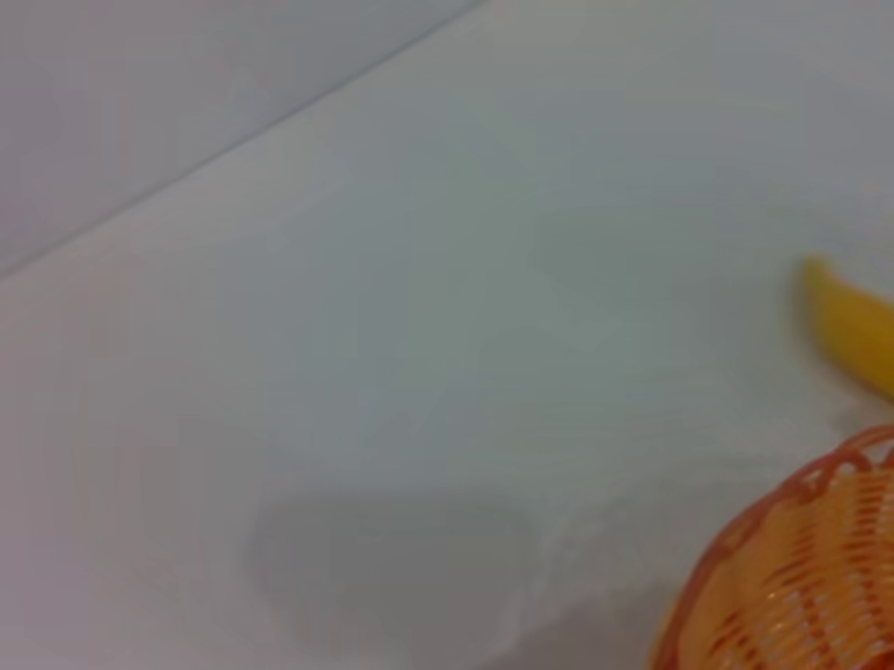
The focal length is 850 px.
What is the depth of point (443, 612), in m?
0.31
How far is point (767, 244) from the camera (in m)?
0.47
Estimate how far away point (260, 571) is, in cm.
31.4
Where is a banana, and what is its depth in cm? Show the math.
Pixel: (852, 328)
Edges: (831, 359), (872, 294)
Apparent span = sqrt((872 - 831)**2 + (359 - 294)**2) = 77 px
Physical span ~ 3.8 cm
Depth = focal length * physical span / apparent span = 850 * 3.8 / 77 = 41.9 cm
